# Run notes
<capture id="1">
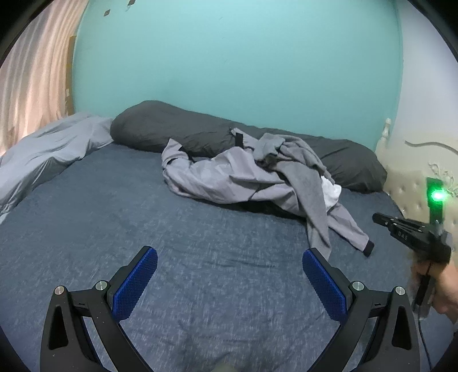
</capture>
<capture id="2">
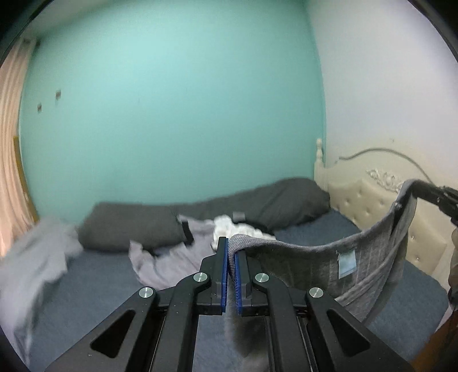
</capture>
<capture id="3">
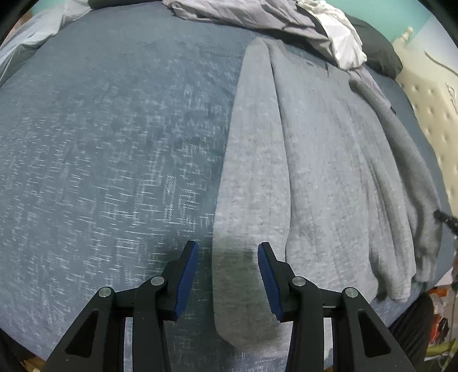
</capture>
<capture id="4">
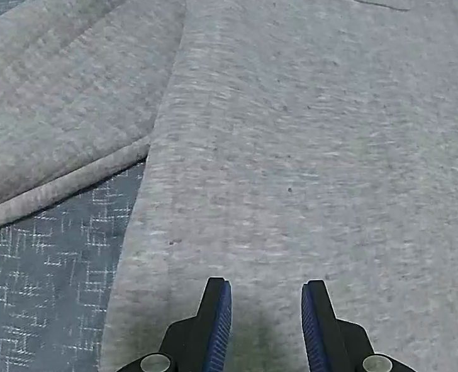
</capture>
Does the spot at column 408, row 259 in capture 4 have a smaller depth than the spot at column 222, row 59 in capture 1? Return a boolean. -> True
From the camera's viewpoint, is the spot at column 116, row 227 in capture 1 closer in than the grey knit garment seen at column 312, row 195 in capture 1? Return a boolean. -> True
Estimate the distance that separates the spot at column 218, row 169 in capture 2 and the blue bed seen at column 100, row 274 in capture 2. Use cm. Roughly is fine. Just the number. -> 98
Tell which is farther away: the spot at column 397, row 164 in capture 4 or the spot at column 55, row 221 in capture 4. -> spot at column 397, row 164 in capture 4
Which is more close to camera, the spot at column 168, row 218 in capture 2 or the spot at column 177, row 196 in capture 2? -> spot at column 168, row 218 in capture 2
